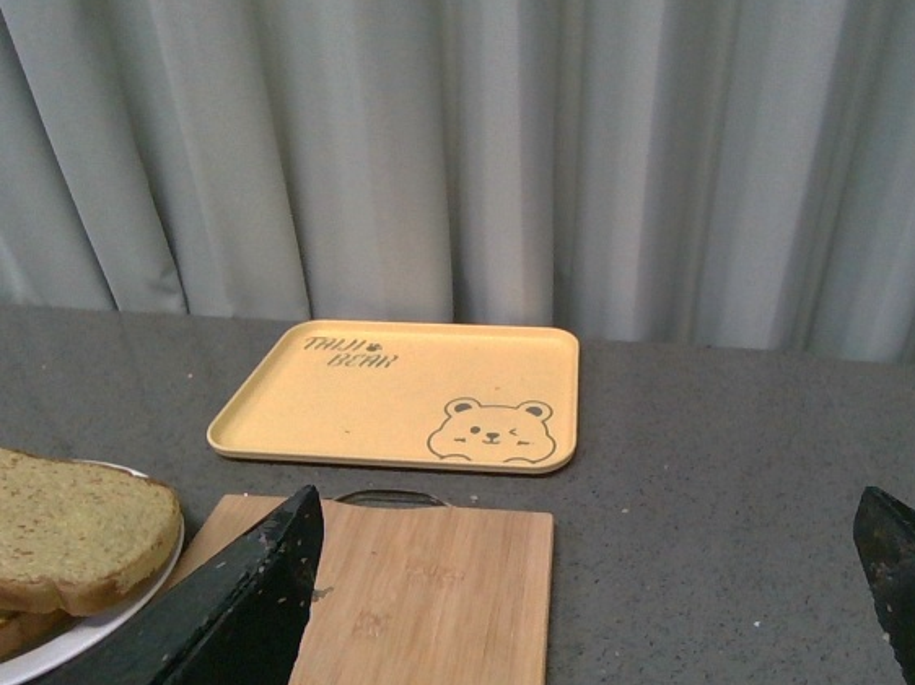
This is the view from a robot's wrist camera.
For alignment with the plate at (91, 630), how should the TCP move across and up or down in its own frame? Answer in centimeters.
left 25.6 cm, down 25.2 cm
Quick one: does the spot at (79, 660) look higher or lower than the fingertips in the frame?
lower
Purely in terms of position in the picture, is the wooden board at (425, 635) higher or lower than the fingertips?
lower
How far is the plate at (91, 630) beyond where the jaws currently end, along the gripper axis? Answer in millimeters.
165 mm
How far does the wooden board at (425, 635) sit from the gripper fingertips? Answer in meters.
0.306 m
